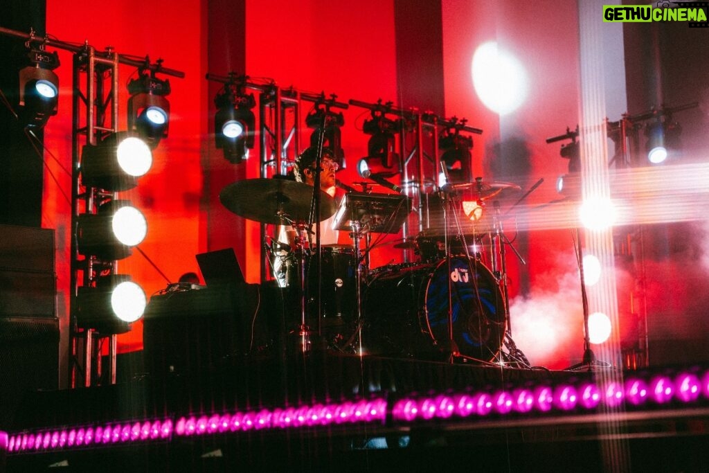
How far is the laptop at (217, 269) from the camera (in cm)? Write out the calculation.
Edges: (195, 255), (244, 283)
True span across the view ≈ 38.5 cm
Span in pixels = √((244 − 195)² + (283 − 255)²) = 56 px
Focal length ≈ 700 px
Depth = focal length × true span ÷ span in pixels = 700 × 38.5 ÷ 56 = 481.2 cm
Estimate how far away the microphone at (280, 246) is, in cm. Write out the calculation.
Edges: (270, 244), (291, 249)
True span across the view ≈ 15.6 cm
Span in pixels = √((291 − 270)² + (249 − 244)²) = 22 px
Depth = focal length × true span ÷ span in pixels = 700 × 15.6 ÷ 22 = 496.4 cm
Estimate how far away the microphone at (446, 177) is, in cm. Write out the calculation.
Edges: (444, 160), (445, 192)
True span across the view ≈ 23.2 cm
Span in pixels = √((445 − 444)² + (192 − 160)²) = 32 px
Depth = focal length × true span ÷ span in pixels = 700 × 23.2 ÷ 32 = 507.5 cm
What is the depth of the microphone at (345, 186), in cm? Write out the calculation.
Edges: (335, 180), (357, 191)
True span across the view ≈ 16.4 cm
Span in pixels = √((357 − 335)² + (191 − 180)²) = 25 px
Depth = focal length × true span ÷ span in pixels = 700 × 16.4 ÷ 25 = 459.2 cm
